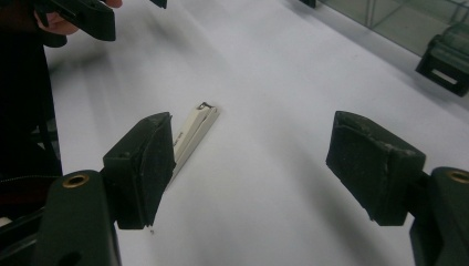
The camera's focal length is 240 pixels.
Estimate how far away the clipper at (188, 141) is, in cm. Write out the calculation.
Real size: about 1.5 cm
Opposite edges: (179, 135), (196, 147)
Apparent size = sqrt((196 - 179)^2 + (147 - 135)^2) = 21 px
Depth = focal length * real size / apparent size = 240 * 1.5 / 21 = 17.1 cm
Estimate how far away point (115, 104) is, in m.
0.23
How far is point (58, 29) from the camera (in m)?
0.23
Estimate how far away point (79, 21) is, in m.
0.16
